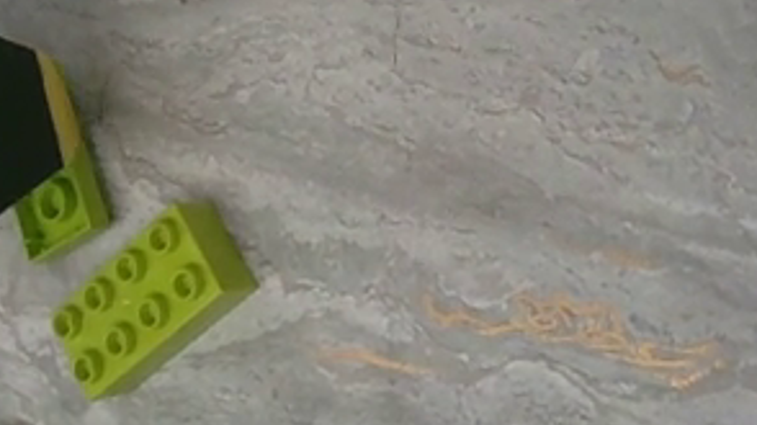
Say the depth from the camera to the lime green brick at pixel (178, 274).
approximately 29.4 cm

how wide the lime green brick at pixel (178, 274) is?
approximately 3.4 cm

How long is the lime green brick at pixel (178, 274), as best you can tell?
approximately 6.4 cm

